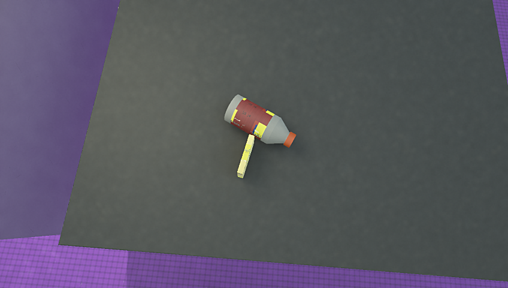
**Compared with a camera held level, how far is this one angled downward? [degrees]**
75 deg.

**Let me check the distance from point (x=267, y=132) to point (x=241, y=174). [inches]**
4 in.

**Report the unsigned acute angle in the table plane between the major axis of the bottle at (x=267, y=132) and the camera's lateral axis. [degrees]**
30 deg.

